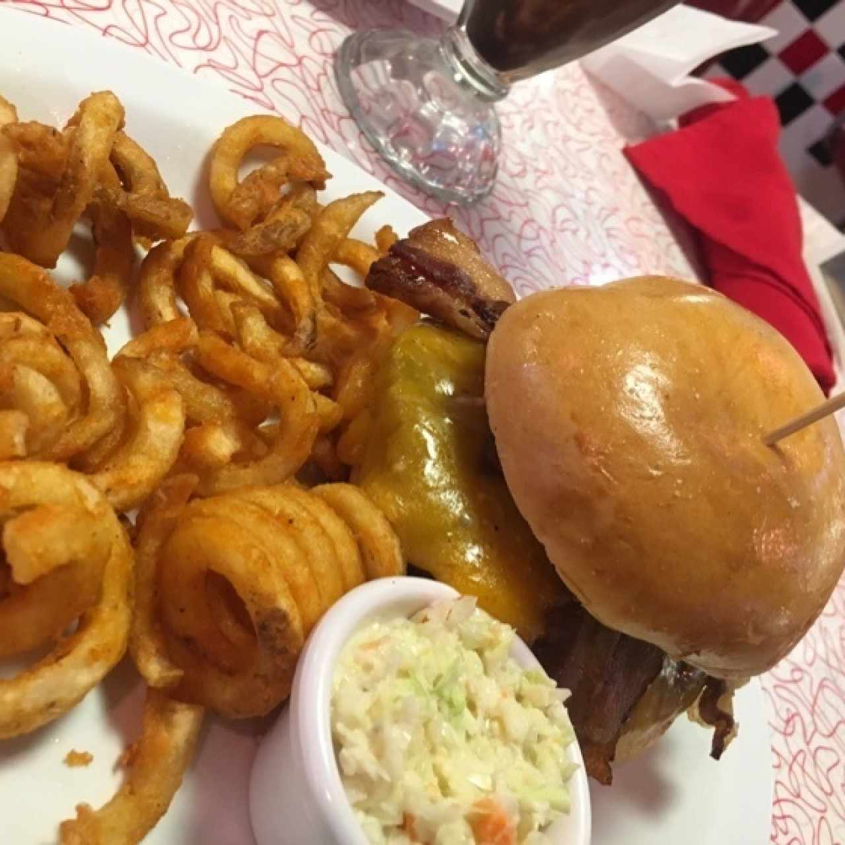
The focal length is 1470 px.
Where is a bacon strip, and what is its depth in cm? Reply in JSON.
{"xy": [624, 687], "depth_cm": 36.8}
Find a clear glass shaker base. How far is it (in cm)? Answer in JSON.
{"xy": [421, 112], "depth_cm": 50.2}
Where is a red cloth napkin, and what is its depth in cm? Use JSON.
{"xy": [744, 214], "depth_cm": 61.9}
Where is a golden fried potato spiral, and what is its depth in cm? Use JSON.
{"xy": [247, 585], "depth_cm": 30.3}
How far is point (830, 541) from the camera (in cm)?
36.5
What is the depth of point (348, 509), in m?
0.342
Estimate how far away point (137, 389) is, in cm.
32.7
